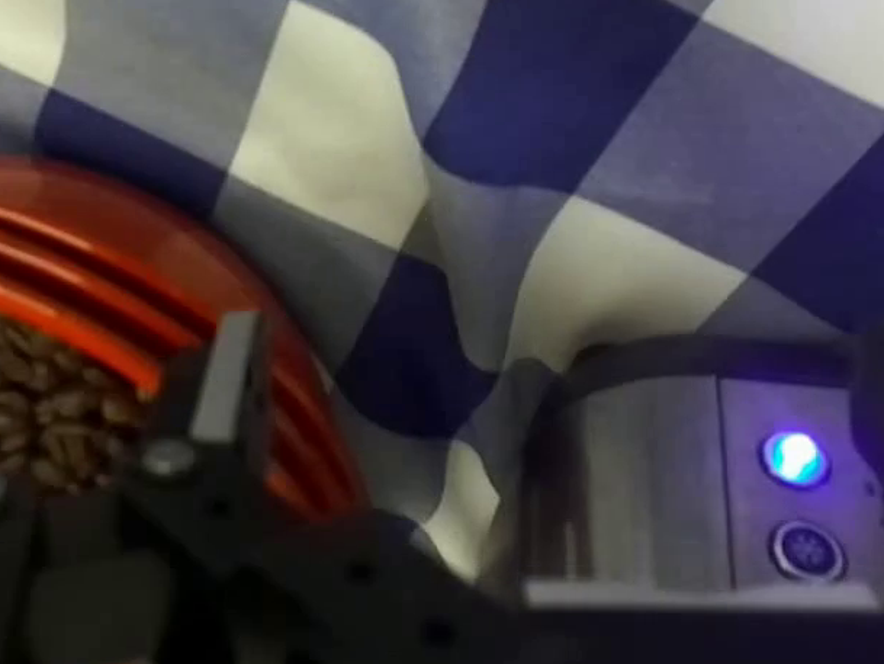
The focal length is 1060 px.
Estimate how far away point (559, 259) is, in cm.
21.8
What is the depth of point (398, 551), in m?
0.094
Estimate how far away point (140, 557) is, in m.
0.111
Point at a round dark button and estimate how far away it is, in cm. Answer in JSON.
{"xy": [804, 551], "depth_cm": 17.6}
